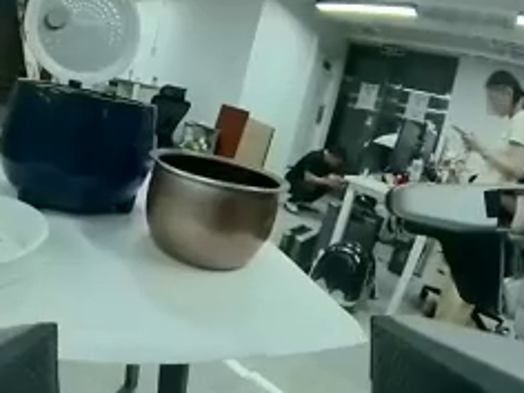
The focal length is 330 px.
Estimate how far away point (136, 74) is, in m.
5.014
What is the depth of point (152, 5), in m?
4.883
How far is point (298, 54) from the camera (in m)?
4.382
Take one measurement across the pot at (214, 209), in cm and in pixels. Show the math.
Physical span ≈ 19.0 cm
Edge pixels: (146, 197), (271, 228)
Span in pixels = √((271 - 146)² + (228 - 197)²) = 129 px
